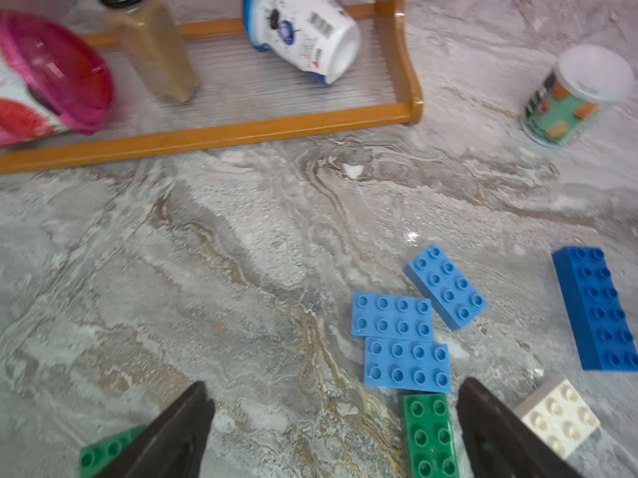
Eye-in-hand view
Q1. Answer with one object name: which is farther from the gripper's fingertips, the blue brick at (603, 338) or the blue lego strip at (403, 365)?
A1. the blue brick

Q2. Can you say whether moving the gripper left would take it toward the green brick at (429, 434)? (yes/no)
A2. no

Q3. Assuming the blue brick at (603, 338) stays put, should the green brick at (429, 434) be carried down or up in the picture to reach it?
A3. up

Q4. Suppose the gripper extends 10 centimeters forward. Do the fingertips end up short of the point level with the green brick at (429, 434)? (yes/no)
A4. no

